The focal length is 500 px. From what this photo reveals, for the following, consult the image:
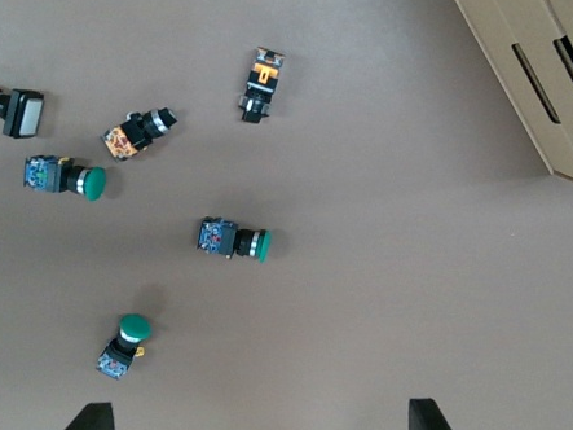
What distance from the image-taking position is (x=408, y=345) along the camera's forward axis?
2.063 ft

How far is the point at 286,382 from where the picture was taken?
2.114 ft

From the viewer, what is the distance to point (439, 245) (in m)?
0.593

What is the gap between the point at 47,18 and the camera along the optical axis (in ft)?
1.739

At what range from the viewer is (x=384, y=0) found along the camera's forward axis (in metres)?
0.522

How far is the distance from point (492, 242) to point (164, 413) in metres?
0.472

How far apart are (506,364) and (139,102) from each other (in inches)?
21.73

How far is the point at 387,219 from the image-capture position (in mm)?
585

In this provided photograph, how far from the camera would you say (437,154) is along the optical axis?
1.851 ft

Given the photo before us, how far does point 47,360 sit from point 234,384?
0.793 feet

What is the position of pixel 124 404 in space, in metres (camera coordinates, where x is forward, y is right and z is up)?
(0.655, -0.213, -0.250)

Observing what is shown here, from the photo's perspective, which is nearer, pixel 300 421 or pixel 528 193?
pixel 528 193

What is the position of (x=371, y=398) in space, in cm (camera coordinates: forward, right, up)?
(64.9, 11.2, -24.1)

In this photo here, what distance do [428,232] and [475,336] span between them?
154 mm

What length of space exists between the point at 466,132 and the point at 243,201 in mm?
263

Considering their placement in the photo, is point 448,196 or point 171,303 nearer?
point 448,196

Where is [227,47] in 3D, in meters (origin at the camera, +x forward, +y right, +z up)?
(0.536, -0.063, 0.178)

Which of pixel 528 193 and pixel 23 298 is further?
pixel 23 298

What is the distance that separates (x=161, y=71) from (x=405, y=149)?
0.281m

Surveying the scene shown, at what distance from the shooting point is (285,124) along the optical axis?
55.7 cm

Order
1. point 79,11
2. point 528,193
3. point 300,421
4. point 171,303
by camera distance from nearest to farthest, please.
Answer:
point 79,11 → point 528,193 → point 171,303 → point 300,421

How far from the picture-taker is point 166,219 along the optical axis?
58.7cm

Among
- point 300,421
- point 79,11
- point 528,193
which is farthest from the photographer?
point 300,421
